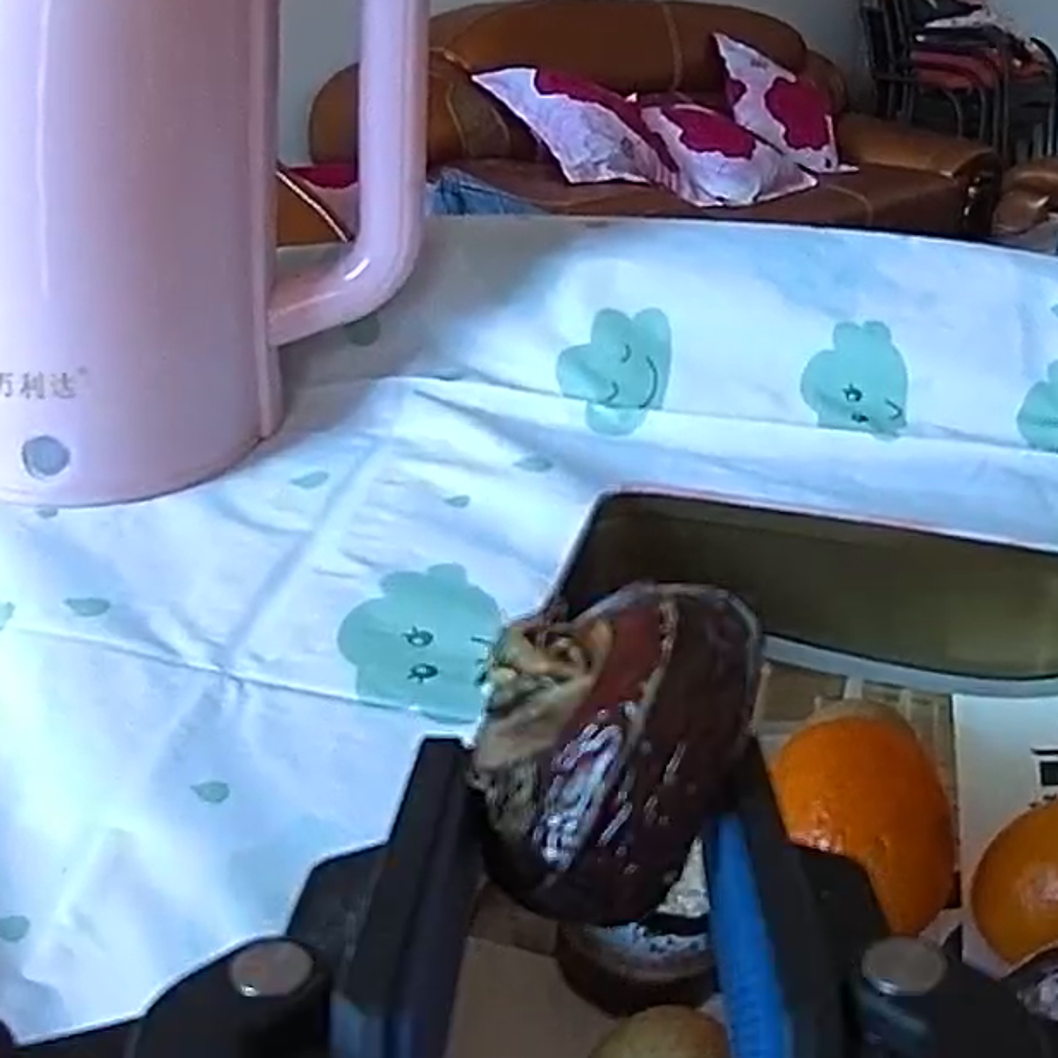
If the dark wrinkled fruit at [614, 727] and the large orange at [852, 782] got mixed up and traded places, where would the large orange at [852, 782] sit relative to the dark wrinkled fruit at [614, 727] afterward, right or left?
left

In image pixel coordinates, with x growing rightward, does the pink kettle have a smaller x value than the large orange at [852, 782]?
yes

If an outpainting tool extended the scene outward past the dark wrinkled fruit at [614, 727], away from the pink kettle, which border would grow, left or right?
right

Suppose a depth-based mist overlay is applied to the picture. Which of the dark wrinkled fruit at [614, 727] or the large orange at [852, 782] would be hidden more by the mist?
the large orange

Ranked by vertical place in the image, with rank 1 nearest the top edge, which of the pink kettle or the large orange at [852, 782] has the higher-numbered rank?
the large orange

